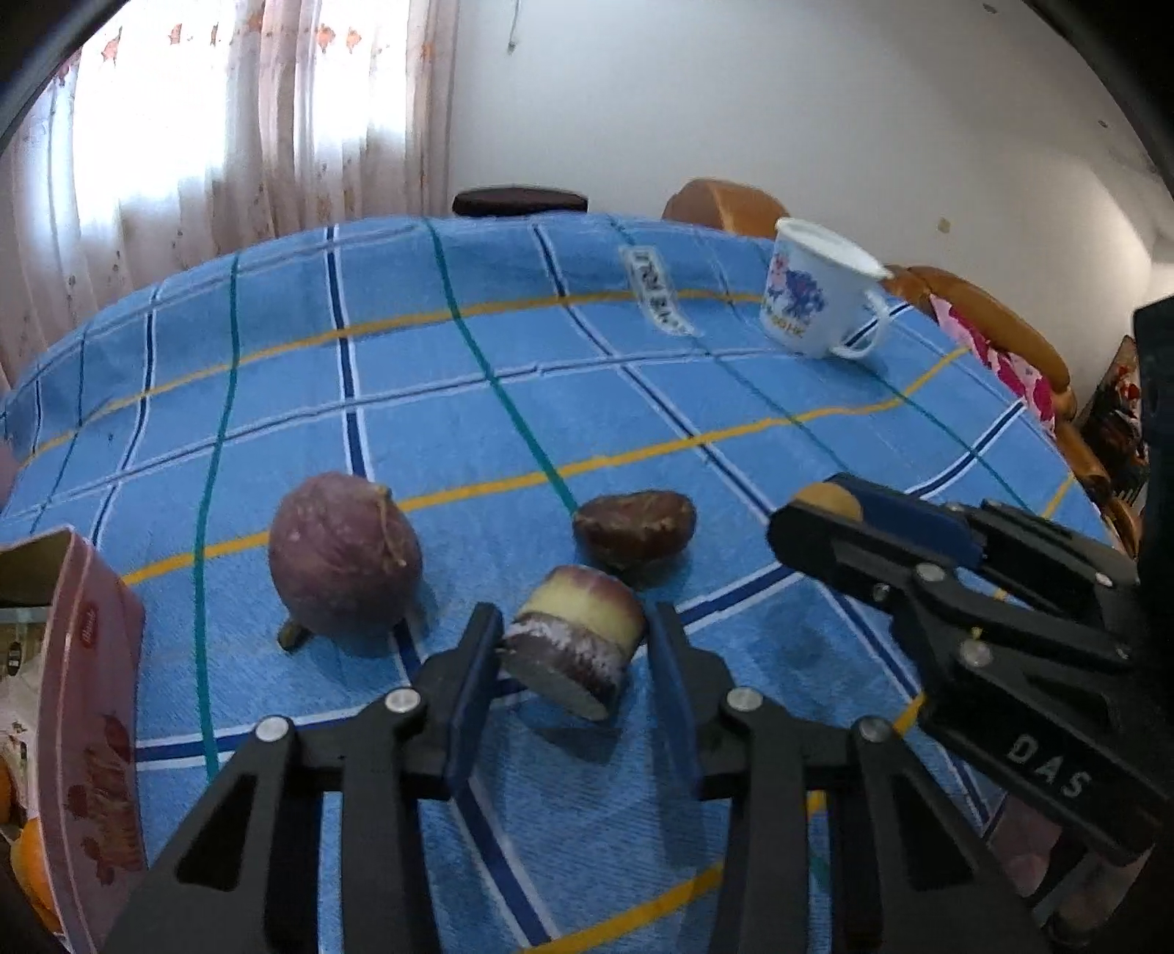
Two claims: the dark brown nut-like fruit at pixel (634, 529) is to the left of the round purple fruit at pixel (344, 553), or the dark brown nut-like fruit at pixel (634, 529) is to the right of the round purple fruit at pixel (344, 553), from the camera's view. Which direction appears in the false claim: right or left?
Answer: Left.
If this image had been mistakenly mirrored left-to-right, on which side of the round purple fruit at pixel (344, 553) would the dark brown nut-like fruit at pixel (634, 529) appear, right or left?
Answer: Left.
